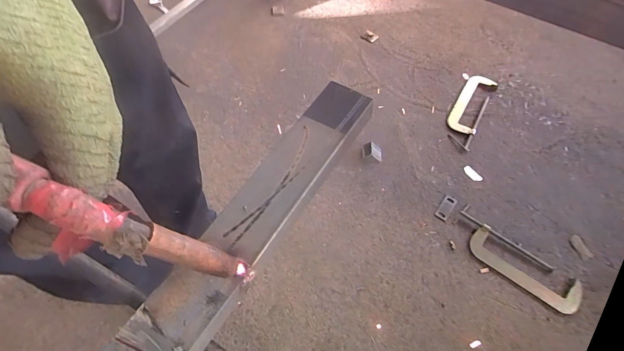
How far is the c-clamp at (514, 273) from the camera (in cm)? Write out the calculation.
Edges: (459, 212), (582, 295)
Physical size ≈ 45.9 cm
Apparent size = sqrt((582 - 459)^2 + (295 - 212)^2) = 148 px
Focal length ≈ 340 px
Distance = focal length * physical size / apparent size = 340 * 45.9 / 148 = 105.4 cm
